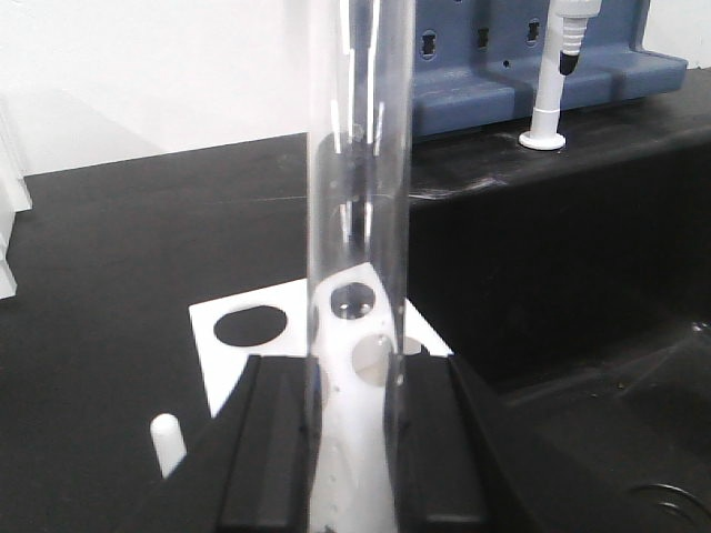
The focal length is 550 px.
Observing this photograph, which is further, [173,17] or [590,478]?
[173,17]

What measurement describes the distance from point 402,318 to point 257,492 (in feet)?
0.142

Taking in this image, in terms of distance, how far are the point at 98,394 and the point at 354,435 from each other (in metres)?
0.226

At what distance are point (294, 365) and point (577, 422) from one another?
57.7 cm

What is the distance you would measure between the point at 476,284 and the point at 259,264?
0.772 feet

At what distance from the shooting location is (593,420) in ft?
1.963

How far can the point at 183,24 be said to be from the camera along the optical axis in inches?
20.84

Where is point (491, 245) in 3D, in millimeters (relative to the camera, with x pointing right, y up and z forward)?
(129, 5, 516)

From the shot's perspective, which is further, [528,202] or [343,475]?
[528,202]

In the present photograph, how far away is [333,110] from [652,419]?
630 mm

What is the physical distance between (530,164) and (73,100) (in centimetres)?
43.5

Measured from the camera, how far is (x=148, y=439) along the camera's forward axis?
25.7 cm

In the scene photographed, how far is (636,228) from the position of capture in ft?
1.901

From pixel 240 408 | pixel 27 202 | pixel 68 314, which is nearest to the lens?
pixel 240 408

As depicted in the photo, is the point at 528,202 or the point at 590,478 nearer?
the point at 590,478

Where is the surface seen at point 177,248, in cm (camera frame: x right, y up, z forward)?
(-13.1, 0.2, 41.0)

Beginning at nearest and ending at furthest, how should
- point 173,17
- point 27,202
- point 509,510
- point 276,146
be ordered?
point 509,510 < point 27,202 < point 173,17 < point 276,146

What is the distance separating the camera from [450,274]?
0.513 m

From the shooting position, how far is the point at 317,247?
10.2 centimetres

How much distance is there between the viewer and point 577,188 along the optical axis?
526 millimetres

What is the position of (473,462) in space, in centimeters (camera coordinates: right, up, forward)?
(1.8, -3.2, 8.4)

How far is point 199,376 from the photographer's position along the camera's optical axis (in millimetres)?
292

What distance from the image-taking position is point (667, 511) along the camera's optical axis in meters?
0.511
